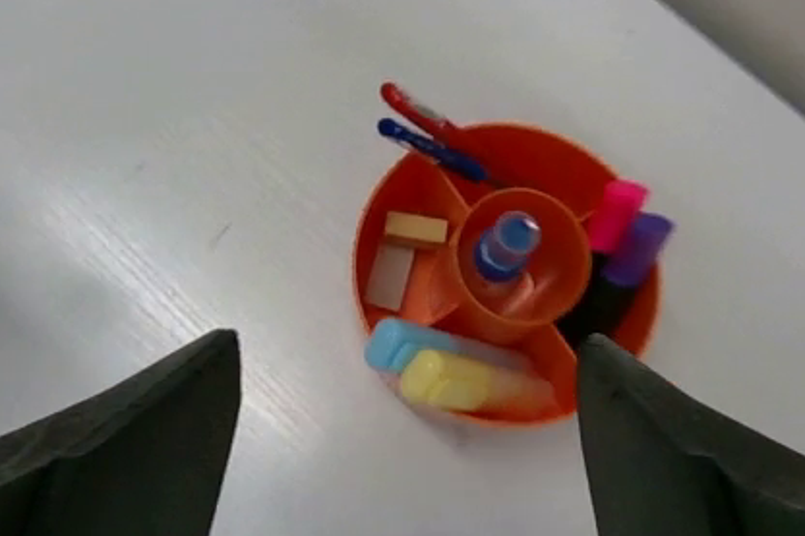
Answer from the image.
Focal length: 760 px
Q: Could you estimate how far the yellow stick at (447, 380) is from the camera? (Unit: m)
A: approx. 0.320 m
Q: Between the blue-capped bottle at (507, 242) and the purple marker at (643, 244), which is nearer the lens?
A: the blue-capped bottle
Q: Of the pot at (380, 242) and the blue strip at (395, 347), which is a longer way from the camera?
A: the pot
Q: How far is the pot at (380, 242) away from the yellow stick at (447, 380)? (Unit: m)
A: approx. 0.106 m
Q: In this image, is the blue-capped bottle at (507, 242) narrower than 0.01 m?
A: no
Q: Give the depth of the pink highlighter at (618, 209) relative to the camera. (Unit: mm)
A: approx. 364 mm
